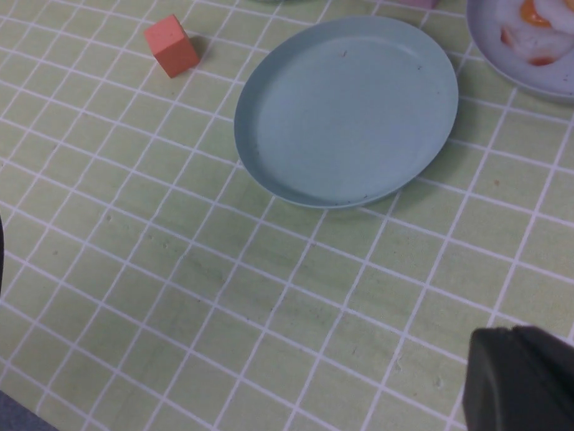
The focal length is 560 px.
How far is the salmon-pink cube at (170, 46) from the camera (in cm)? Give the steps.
True span ≈ 3.6 cm
Endpoints: (154, 56), (188, 37)
Span in the image = √((188 − 154)² + (56 − 37)²) = 39 px
Distance from the camera = focal length × true span ÷ span in the image = 560 × 3.6 ÷ 39 = 51.7 cm
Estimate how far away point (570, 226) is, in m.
0.393
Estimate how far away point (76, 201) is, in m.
0.530
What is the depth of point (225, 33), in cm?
56.3
